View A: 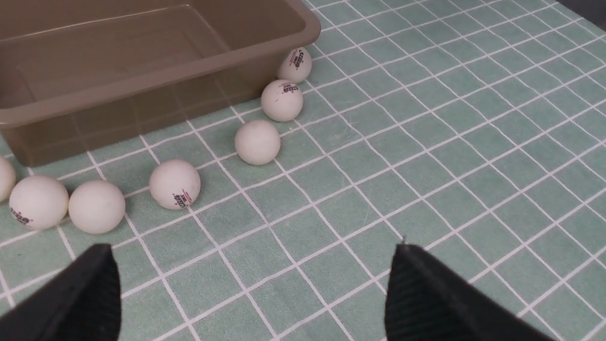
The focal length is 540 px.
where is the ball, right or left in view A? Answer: left
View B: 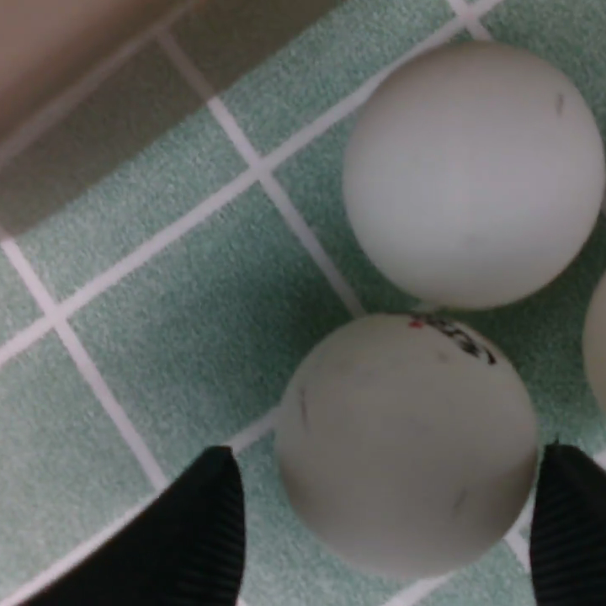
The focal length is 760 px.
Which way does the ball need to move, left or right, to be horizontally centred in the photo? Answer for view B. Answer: left
